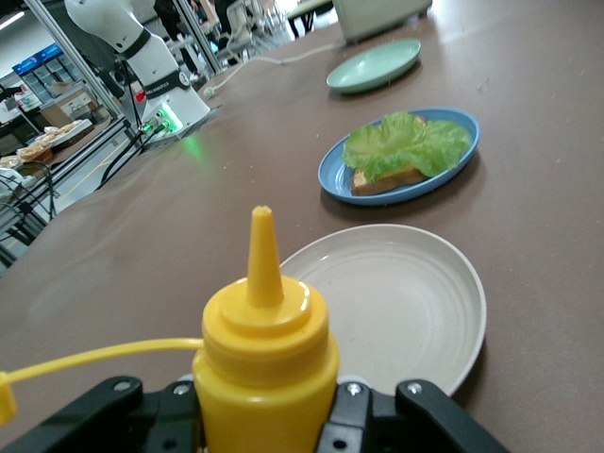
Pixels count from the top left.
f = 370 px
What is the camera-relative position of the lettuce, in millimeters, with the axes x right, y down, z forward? [121, -102, 428]
